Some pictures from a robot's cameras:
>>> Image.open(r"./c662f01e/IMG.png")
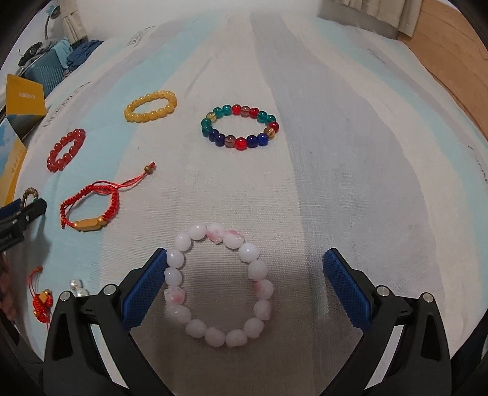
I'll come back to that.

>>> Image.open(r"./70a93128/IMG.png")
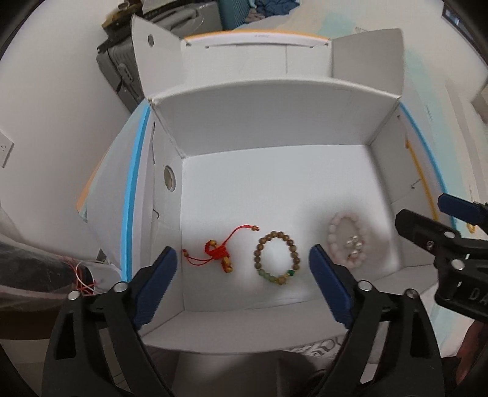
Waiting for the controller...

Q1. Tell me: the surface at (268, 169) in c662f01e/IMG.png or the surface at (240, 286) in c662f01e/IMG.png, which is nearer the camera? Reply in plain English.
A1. Between the surface at (268, 169) in c662f01e/IMG.png and the surface at (240, 286) in c662f01e/IMG.png, the one closer to the camera is the surface at (240, 286) in c662f01e/IMG.png.

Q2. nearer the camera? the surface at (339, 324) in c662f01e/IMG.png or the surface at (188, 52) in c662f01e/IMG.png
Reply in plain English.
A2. Depth-wise, of the surface at (339, 324) in c662f01e/IMG.png and the surface at (188, 52) in c662f01e/IMG.png, the nearer is the surface at (339, 324) in c662f01e/IMG.png.

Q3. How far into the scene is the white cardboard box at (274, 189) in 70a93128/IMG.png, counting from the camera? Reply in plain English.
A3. From the lens, the white cardboard box at (274, 189) in 70a93128/IMG.png is about 253 mm away.

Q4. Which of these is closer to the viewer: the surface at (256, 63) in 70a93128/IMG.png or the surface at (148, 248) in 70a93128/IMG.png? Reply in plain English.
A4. Between the surface at (256, 63) in 70a93128/IMG.png and the surface at (148, 248) in 70a93128/IMG.png, the one closer to the camera is the surface at (148, 248) in 70a93128/IMG.png.

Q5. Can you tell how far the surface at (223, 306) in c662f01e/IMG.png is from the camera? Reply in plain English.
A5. The camera's distance to the surface at (223, 306) in c662f01e/IMG.png comes out to 95 mm.

